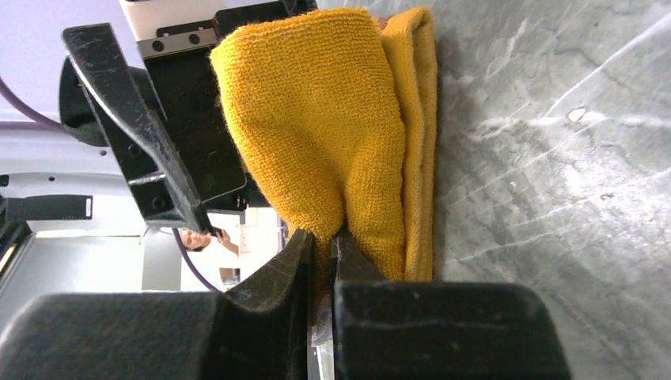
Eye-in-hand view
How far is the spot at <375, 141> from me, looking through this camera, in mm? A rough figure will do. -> approx. 121 mm
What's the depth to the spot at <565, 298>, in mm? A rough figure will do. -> approx. 79 mm
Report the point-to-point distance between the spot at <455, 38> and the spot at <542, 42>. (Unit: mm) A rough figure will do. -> approx. 41 mm
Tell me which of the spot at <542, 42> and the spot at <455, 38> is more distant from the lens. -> the spot at <455, 38>
